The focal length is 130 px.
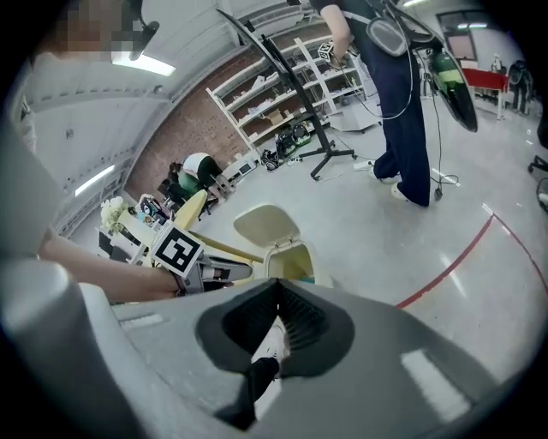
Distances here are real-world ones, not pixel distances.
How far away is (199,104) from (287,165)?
2.697 meters

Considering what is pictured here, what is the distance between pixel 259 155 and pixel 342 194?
8.164ft

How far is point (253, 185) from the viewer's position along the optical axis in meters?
2.318

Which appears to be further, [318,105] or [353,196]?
[318,105]

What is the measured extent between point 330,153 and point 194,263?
63.70 inches

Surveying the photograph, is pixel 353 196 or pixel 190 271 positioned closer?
pixel 190 271

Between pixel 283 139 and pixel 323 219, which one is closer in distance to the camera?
pixel 323 219

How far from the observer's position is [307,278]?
719 millimetres

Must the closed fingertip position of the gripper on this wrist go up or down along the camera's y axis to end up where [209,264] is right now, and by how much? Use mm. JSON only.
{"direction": "down", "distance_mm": 34}

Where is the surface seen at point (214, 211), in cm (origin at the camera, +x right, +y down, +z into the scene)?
(-135.5, -8.9, 261.0)

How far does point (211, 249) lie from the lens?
1.635 metres

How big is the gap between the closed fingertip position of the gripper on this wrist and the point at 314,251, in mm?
380

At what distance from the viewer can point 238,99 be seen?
6.252ft

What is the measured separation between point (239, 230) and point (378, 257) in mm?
742

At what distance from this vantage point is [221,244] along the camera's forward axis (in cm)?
60.6

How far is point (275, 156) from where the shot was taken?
7.514 feet

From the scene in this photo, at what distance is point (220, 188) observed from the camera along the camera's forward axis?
8.605 feet

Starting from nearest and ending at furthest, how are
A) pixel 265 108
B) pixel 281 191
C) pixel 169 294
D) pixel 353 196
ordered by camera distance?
1. pixel 169 294
2. pixel 353 196
3. pixel 281 191
4. pixel 265 108

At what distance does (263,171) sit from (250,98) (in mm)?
1736

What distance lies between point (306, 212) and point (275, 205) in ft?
2.761

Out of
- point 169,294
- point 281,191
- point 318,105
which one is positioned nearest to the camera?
point 169,294

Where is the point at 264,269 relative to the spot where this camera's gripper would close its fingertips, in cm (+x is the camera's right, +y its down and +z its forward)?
(-4.8, 16.4, 38.9)

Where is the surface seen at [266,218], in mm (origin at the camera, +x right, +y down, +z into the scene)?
(-34, 8, 392)

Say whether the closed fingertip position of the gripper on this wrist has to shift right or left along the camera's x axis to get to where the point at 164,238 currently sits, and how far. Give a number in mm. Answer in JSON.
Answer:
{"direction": "left", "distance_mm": 163}

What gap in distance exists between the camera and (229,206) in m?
2.293

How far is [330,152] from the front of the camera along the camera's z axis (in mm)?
1373

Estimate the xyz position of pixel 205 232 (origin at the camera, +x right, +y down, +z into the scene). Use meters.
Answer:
(-1.281, 0.308, 2.127)
